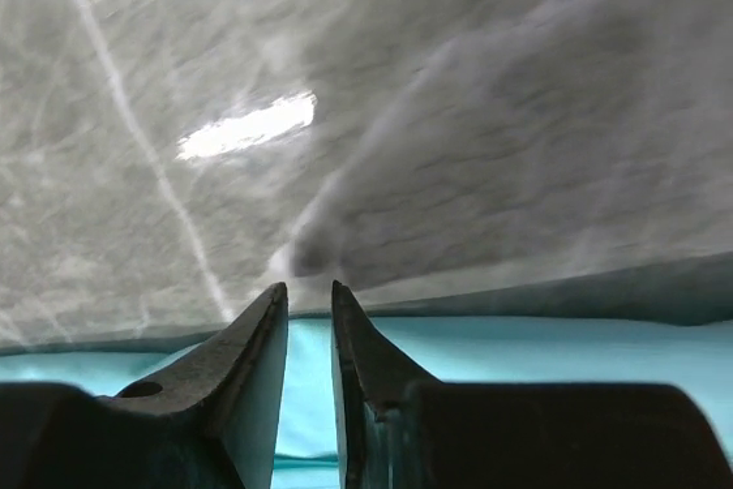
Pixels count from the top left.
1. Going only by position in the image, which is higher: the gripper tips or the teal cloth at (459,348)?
The gripper tips
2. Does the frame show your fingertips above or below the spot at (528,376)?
Above
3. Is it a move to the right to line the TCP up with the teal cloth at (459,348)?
Yes
